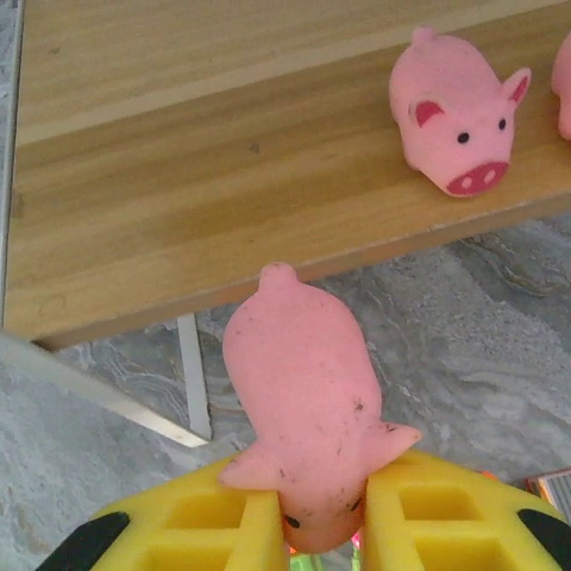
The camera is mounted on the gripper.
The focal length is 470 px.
> Any idea how wide the small pink plastic pig at (452, 107) is (centimetres)? Leave out the unit.
3.8
> The small pink plastic pig at (452, 107) or the wooden board at (151, 214): which one is nearer the camera?
small pink plastic pig
> Tell me the distance between the small pink plastic pig at (452, 107) and the wooden board at (151, 214). [centimetres] Leave out the unit.
9.4
